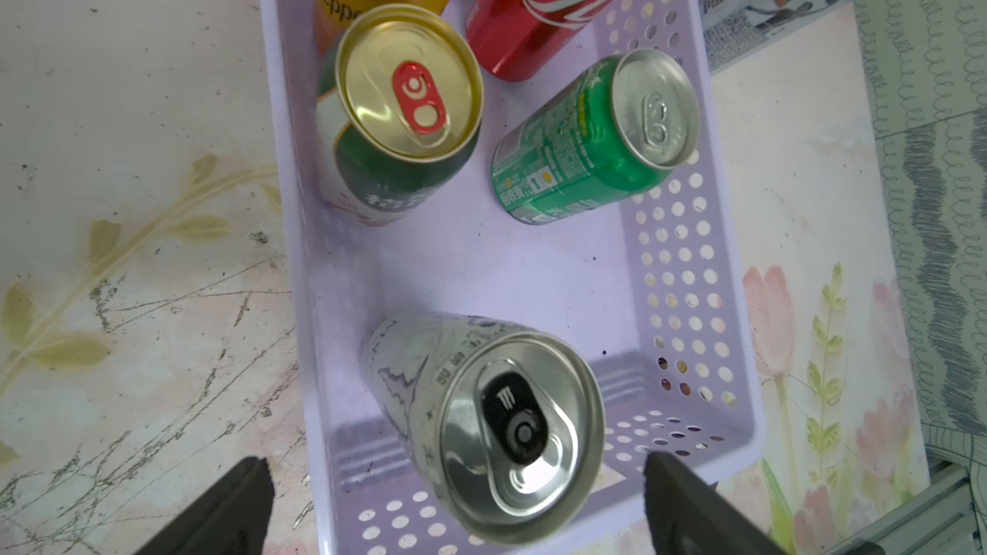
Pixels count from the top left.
To line the gripper up with the dark green gold-topped can at (410, 81) in its own frame, it must move eight centimetres up.
Distance from the fingertips to the slim silver can at (508, 429): two centimetres.
To reach the dark green gold-topped can at (410, 81), the hand has to go left.
